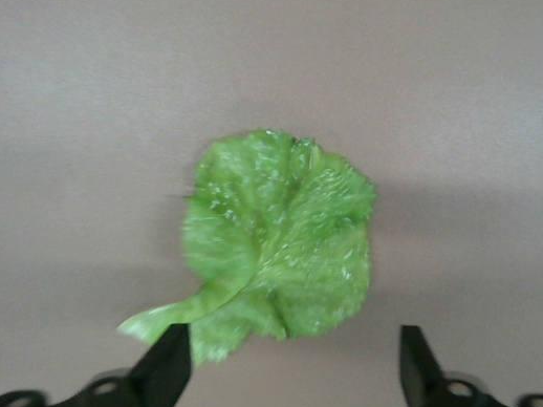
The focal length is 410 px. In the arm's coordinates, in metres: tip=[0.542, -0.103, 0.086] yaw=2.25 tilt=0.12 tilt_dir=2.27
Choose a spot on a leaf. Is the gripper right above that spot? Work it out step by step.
Leaf: pixel (280, 252)
Going straight down, the gripper lands at: (286, 290)
Error right in the picture ≈ -0.003 m
Error up in the picture ≈ 0.023 m
Picture right, in the arm's axes = (cos(yaw), sin(yaw)) = (cos(2.25), sin(2.25)) = (-0.628, 0.778)
Picture up, in the arm's axes = (-sin(yaw), cos(yaw)) = (-0.778, -0.628)
Move = error right · picture right + error up · picture up = -0.003 · (-0.628, 0.778) + 0.023 · (-0.778, -0.628) = (-0.016, -0.017) m
Target = tip + move = (0.542, -0.103) + (-0.016, -0.017) = (0.526, -0.120) m
Distance to move = √((-0.016)² + (-0.017)²) = 0.023 m
Lined up (within 0.02 m)? 0.023 ≥ 0.02, so no
